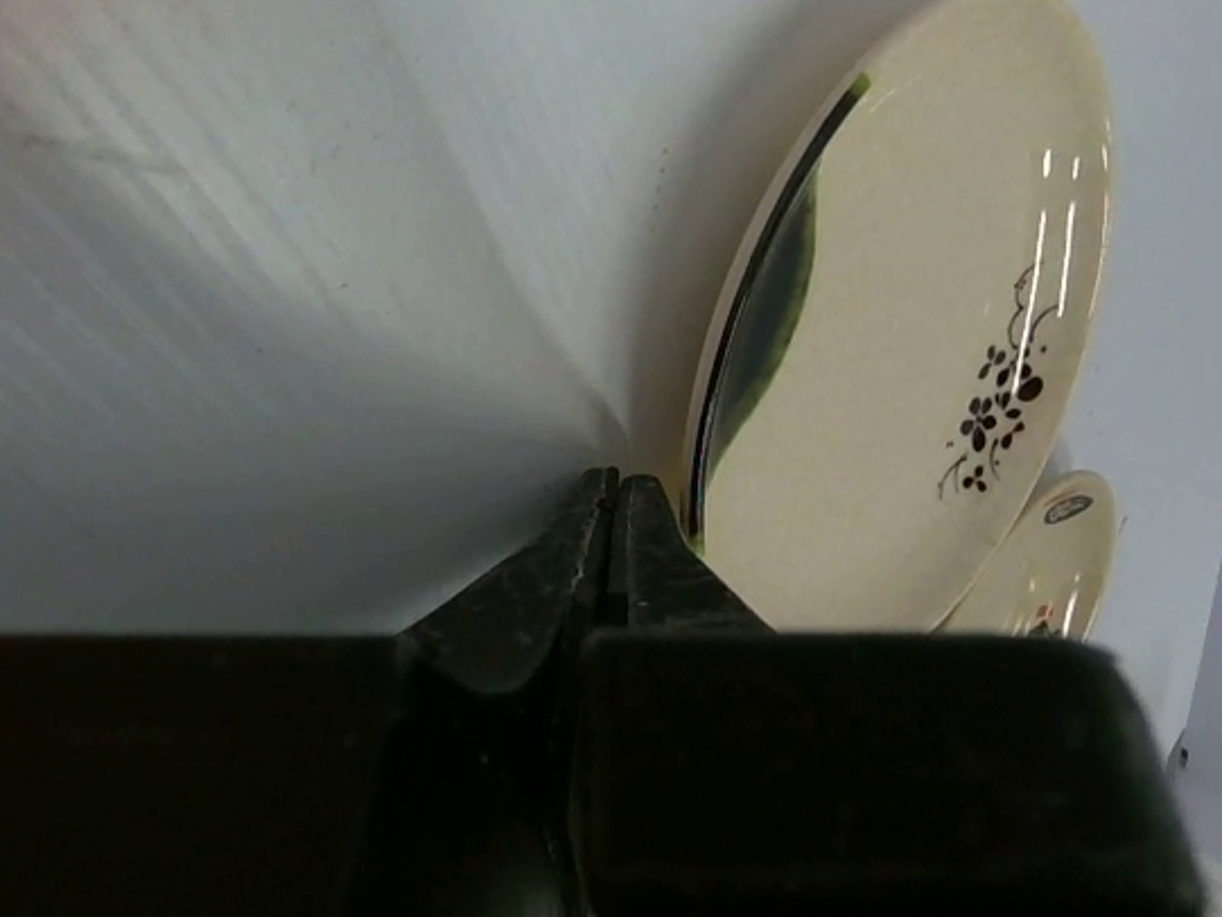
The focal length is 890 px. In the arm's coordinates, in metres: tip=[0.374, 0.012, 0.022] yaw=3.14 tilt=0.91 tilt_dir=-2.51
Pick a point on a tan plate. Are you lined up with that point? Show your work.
Tan plate: at (902, 328)
Spot straight below the gripper: (619, 491)
Gap right in the picture ≈ 0.080 m
Gap up in the picture ≈ 0.010 m
Picture right, in the arm's axes = (cos(yaw), sin(yaw)) = (cos(3.14), sin(3.14)) = (-1.000, 0.002)
Picture up, in the arm's axes = (-sin(yaw), cos(yaw)) = (-0.002, -1.000)
Move = gap right × picture right + gap up × picture up = 0.080 × (-1.000, 0.002) + 0.010 × (-0.002, -1.000) = (-0.080, -0.010) m
Goal = tip + move = (0.374, 0.012) + (-0.080, -0.010) = (0.294, 0.002) m
Length of the move = √((-0.080)² + (-0.010)²) = 0.081 m
Lined up (within 0.02 m)? 0.081 ≥ 0.02, so no
